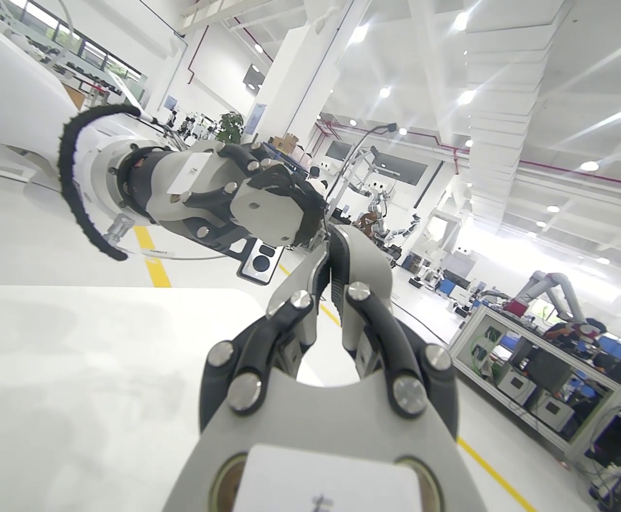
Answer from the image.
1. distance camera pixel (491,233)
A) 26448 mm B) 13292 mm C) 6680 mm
C
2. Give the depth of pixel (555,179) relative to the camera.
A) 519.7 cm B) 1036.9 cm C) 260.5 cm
A
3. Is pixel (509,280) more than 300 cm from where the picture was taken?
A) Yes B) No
A
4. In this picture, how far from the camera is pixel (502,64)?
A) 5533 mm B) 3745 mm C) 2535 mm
B
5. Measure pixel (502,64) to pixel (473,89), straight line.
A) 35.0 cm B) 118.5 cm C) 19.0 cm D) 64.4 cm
D
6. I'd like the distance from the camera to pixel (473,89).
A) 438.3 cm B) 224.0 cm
A
